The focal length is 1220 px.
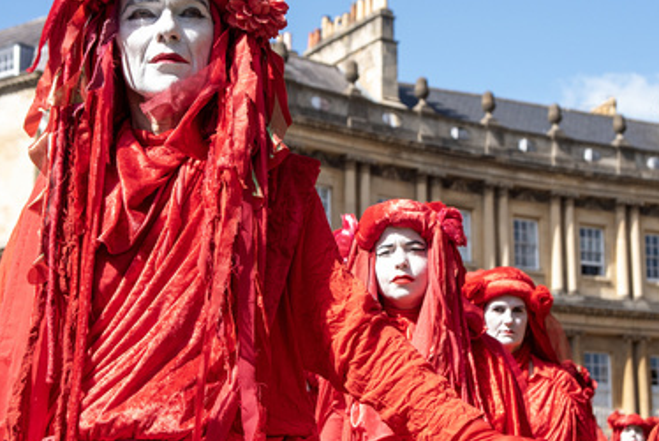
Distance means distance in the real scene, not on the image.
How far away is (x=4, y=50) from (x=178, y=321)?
31267mm

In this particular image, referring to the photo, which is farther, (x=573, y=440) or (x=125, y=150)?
(x=573, y=440)

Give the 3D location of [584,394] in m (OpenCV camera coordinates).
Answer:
(1.51, 1.03, 7.17)

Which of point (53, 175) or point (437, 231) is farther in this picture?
point (437, 231)

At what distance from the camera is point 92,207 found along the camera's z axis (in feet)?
8.98

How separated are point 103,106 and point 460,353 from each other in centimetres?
292

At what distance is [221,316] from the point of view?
2540mm

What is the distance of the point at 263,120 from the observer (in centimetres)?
274

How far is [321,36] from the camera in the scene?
1724 inches

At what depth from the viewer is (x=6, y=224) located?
2985 cm

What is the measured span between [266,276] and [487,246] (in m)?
35.9

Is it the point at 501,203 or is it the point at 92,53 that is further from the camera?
the point at 501,203

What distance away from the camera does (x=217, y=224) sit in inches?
103

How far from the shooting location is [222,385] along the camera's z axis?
252 centimetres

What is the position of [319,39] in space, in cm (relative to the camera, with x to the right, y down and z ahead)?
(-34, -643, 4391)

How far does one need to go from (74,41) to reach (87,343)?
0.74 meters

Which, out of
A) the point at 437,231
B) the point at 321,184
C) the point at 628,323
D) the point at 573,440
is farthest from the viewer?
the point at 628,323

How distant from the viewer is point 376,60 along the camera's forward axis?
3960 centimetres

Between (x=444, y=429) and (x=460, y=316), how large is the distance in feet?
9.77

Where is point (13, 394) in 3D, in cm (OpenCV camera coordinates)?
(-66, 36, 258)

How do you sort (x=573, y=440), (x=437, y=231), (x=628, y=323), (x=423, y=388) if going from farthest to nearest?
1. (x=628, y=323)
2. (x=573, y=440)
3. (x=437, y=231)
4. (x=423, y=388)

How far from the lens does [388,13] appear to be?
40180 mm

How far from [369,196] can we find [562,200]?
810cm
